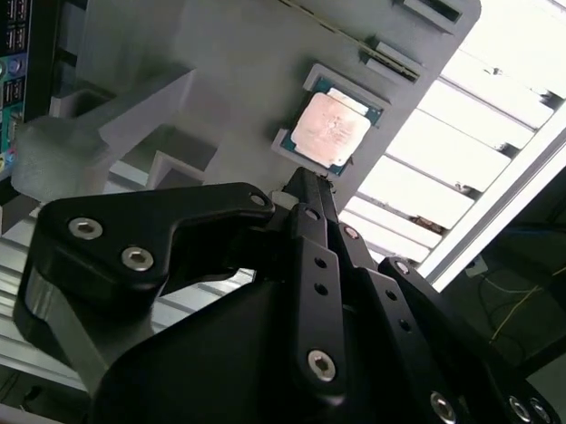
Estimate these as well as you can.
In this image, the depth of the cpu @ <332, 130> is roughly 0.24 m.
Pixel <80, 109> appears at a camera distance of 0.24 m.
Comparing pixel <292, 360> and pixel <198, 158>, the more distant object is pixel <198, 158>.
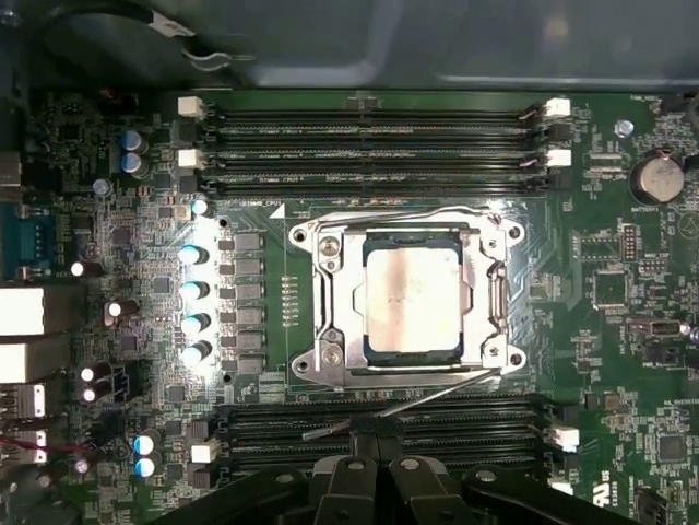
In this image, the depth of the cpu @ <414, 298> is roughly 0.18 m.
Pixel <482, 358> appears at a camera distance of 0.19 m.
Comparing pixel <198, 48> and pixel <238, 330>, the more distant object is pixel <238, 330>.
